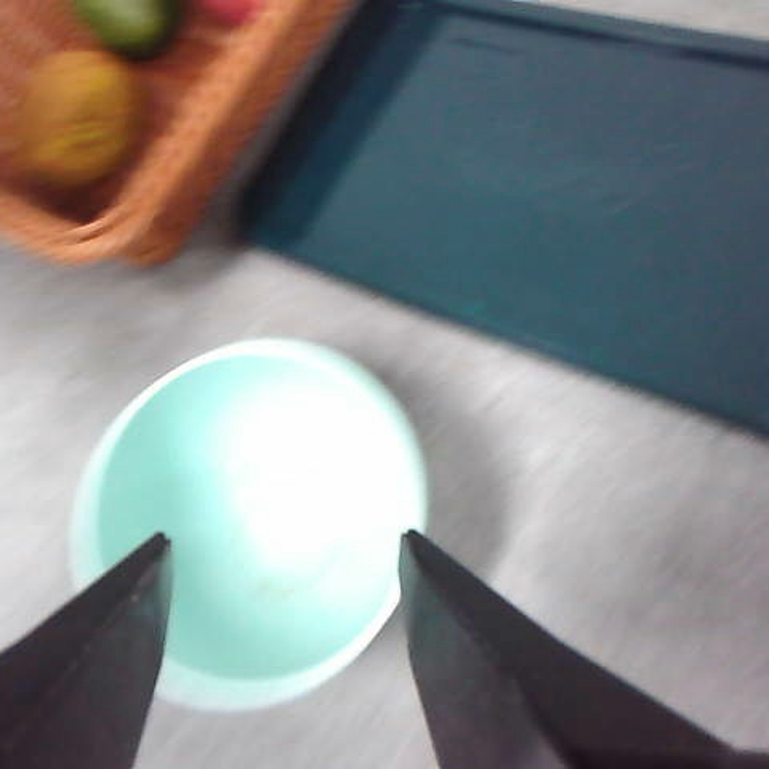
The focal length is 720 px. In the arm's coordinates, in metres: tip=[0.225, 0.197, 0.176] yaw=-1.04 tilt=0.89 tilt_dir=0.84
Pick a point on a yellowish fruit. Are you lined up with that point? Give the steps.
Yellowish fruit: pixel (80, 112)
Going straight down, the gripper lands at: (440, 653)
Error right in the image: about -0.140 m
Error up in the image: about 0.246 m
Image right, in the arm's axes = (cos(yaw), sin(yaw)) = (cos(-1.04), sin(-1.04)) = (0.506, -0.862)
Image up, in the arm's axes = (-sin(yaw), cos(yaw)) = (0.862, 0.506)
Move = error right * image right + error up * image up = -0.140 * (0.506, -0.862) + 0.246 * (0.862, 0.506) = (0.141, 0.245) m
New position = tip + move = (0.225, 0.197) + (0.141, 0.245) = (0.366, 0.442) m
Distance to move = sqrt(0.141^2 + 0.245^2) = 0.283 m
Lined up (within 0.02 m)? 0.283 >= 0.02, so no
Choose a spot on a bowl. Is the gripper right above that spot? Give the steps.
Bowl: pixel (252, 513)
Going straight down, the gripper lands at: (440, 653)
Error right in the image: about -0.070 m
Error up in the image: about 0.055 m
Image right, in the arm's axes = (cos(yaw), sin(yaw)) = (cos(-1.04), sin(-1.04)) = (0.506, -0.862)
Image up, in the arm's axes = (-sin(yaw), cos(yaw)) = (0.862, 0.506)
Move = error right * image right + error up * image up = -0.070 * (0.506, -0.862) + 0.055 * (0.862, 0.506) = (0.012, 0.088) m
New position = tip + move = (0.225, 0.197) + (0.012, 0.088) = (0.237, 0.285) m
Distance to move = sqrt(0.012^2 + 0.088^2) = 0.089 m
Lined up (within 0.02 m)? 0.089 >= 0.02, so no
